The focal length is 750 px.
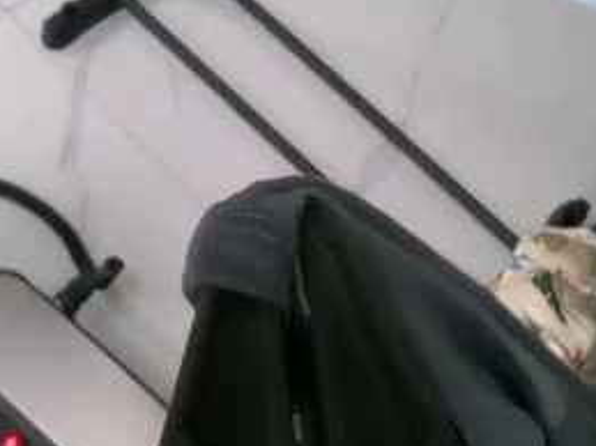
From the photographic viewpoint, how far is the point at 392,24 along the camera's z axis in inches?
48.25

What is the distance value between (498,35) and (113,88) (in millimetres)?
638

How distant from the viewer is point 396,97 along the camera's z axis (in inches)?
46.08

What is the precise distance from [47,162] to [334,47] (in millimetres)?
481

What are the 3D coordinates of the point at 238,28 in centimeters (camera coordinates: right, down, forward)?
(-9.7, -29.9, 114.6)

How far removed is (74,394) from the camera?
0.645 m

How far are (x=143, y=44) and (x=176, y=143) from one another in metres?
0.170

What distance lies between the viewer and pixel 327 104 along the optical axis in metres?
1.133

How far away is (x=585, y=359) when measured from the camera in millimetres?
563

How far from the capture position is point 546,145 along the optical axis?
1206 mm

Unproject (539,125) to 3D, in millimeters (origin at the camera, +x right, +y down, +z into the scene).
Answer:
(371, -153, 1219)

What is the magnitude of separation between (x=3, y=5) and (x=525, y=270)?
2.828ft

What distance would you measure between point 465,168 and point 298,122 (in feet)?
0.863

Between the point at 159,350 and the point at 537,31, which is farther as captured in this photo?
the point at 537,31

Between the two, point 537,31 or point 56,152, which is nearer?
point 56,152

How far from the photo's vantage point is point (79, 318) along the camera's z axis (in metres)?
0.921

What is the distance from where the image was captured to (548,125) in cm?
122.3

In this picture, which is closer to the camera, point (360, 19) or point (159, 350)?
point (159, 350)

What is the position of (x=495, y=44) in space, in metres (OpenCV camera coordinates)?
(0.315, -0.291, 1.262)

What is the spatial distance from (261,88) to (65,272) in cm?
40.4

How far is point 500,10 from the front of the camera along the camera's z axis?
4.243 feet
